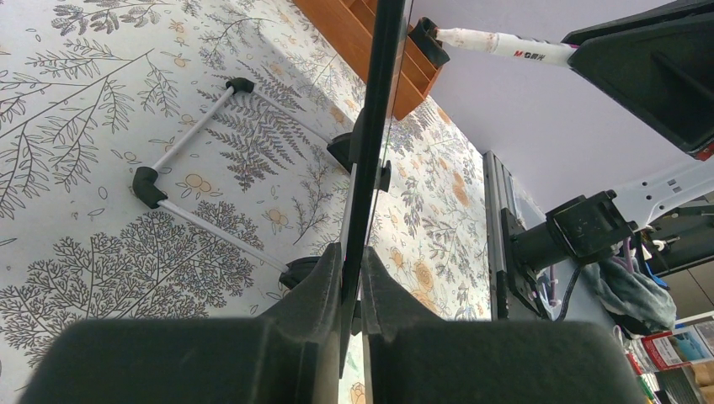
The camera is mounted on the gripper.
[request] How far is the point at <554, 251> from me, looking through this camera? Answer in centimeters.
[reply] 52.4 centimeters.
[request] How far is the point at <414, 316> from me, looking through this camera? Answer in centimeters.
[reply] 7.8 centimeters.
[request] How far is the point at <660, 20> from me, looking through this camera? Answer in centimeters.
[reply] 18.2 centimeters.
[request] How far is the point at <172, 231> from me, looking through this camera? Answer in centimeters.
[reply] 20.9 centimeters.
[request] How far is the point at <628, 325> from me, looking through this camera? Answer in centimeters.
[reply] 78.3 centimeters.
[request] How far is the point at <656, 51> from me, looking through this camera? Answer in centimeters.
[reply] 17.5 centimeters.
